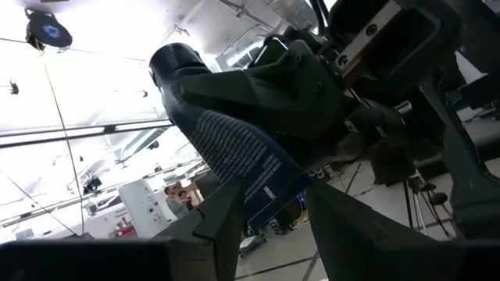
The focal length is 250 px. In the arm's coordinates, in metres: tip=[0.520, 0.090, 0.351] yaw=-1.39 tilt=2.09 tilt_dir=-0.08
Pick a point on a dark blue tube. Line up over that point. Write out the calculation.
Dark blue tube: at (240, 152)
Spot straight below the gripper: (275, 186)
Error right in the image ≈ -0.008 m
Error up in the image ≈ 0.008 m
Image right, in the arm's axes = (cos(yaw), sin(yaw)) = (cos(-1.39), sin(-1.39)) = (0.180, -0.984)
Image up, in the arm's axes = (-sin(yaw), cos(yaw)) = (0.984, 0.180)
Move = error right · image right + error up · image up = -0.008 · (0.180, -0.984) + 0.008 · (0.984, 0.180) = (0.006, 0.009) m
New position = tip + move = (0.520, 0.090) + (0.006, 0.009) = (0.526, 0.099) m
Length of the move = √(0.006² + 0.009²) = 0.011 m
Lined up before the move (within 0.02 m)? 0.011 < 0.02, so yes
